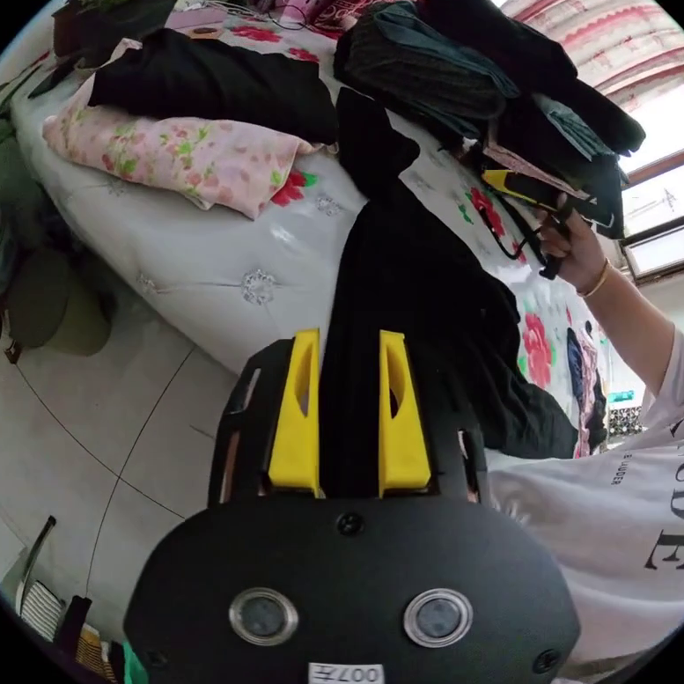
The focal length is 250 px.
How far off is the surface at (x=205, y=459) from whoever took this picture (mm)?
About 934 mm.
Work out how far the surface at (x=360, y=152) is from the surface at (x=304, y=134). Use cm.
About 13.1 cm.
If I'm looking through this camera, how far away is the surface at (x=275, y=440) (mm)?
About 73 mm.
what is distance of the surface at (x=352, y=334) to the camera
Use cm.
About 28.4 cm.
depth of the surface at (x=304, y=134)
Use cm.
About 24.7 cm.
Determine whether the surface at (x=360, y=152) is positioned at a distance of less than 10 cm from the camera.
No.
